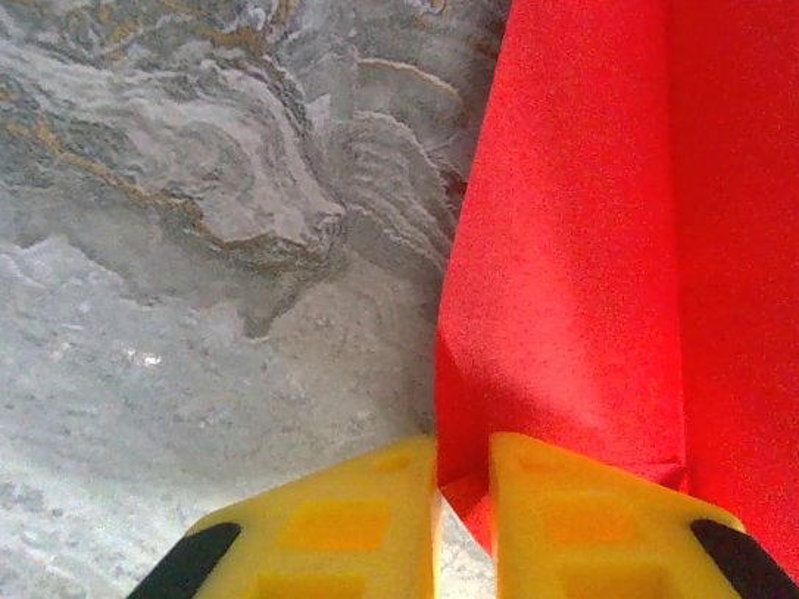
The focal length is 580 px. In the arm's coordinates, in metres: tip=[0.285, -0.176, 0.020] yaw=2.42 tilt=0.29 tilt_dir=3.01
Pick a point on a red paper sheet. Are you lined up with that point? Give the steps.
Red paper sheet: pixel (760, 121)
Going straight down, the gripper lands at: (462, 465)
Gap right in the picture ≈ 0.037 m
Gap up in the picture ≈ 0.054 m
Picture right, in the arm's axes = (cos(yaw), sin(yaw)) = (cos(2.42), sin(2.42)) = (-0.751, 0.661)
Picture up, in the arm's axes = (-sin(yaw), cos(yaw)) = (-0.661, -0.751)
Move = gap right × picture right + gap up × picture up = 0.037 × (-0.751, 0.661) + 0.054 × (-0.661, -0.751) = (-0.063, -0.016) m
Target = tip + move = (0.285, -0.176) + (-0.063, -0.016) = (0.222, -0.192) m
Length of the move = √((-0.063)² + (-0.016)²) = 0.065 m
Lined up (within 0.02 m)? 0.065 ≥ 0.02, so no
